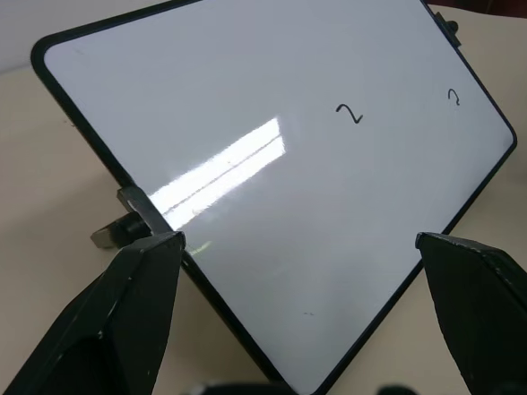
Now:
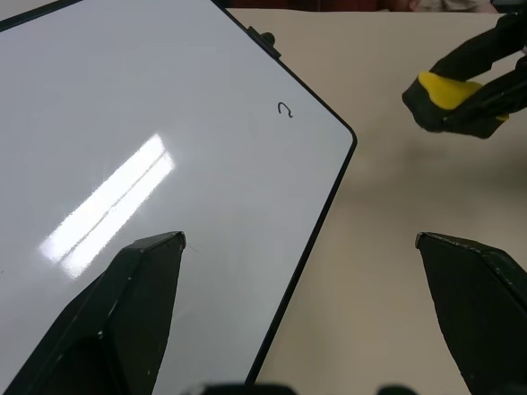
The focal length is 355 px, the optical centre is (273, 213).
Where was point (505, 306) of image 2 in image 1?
on the gripper
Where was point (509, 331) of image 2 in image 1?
on the gripper
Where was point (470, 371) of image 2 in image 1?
on the gripper
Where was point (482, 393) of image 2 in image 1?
on the gripper
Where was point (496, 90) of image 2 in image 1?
out of view
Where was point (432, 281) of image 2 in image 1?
on the gripper
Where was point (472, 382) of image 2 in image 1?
on the gripper
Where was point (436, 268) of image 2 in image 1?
on the gripper
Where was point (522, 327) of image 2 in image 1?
on the gripper
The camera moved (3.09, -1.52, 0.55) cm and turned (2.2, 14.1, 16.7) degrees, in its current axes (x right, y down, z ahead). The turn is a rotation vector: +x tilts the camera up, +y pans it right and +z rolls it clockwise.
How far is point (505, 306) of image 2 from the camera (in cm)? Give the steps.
In image 1: it moves with the camera, so can't triangulate
Depth ≈ 6.6 cm
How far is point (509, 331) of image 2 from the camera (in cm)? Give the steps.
In image 1: it moves with the camera, so can't triangulate
Depth ≈ 6.5 cm
